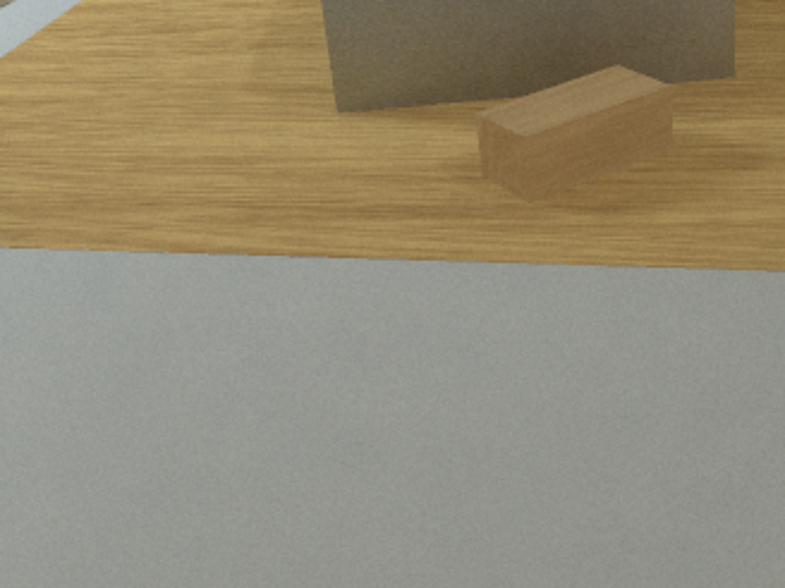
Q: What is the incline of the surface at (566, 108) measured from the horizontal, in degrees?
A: 1 deg.
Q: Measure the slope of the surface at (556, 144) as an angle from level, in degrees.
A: 90 deg.
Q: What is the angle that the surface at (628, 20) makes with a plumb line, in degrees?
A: 0 deg.
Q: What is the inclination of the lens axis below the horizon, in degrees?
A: 29 deg.
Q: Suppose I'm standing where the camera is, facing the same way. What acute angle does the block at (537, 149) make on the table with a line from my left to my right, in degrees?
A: 30 deg.
